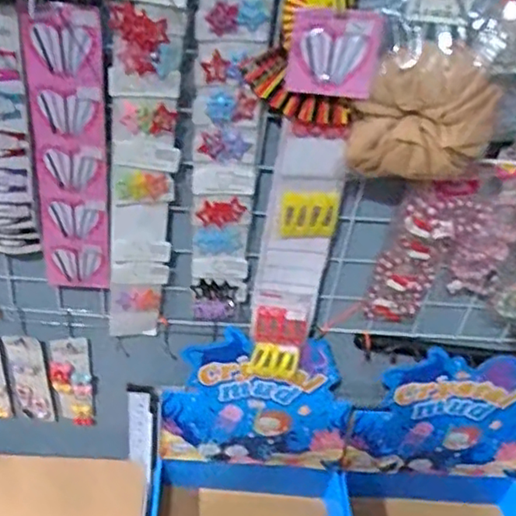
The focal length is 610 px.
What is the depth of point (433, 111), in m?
0.511
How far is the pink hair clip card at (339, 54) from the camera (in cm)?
52.5
